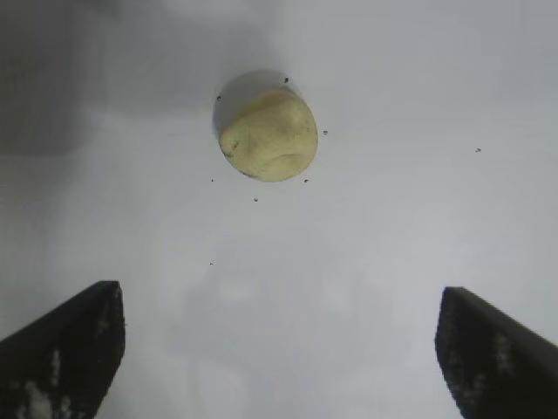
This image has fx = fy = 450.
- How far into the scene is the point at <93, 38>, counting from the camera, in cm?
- 30.5 centimetres.
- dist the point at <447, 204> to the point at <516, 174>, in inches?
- 1.9 inches.
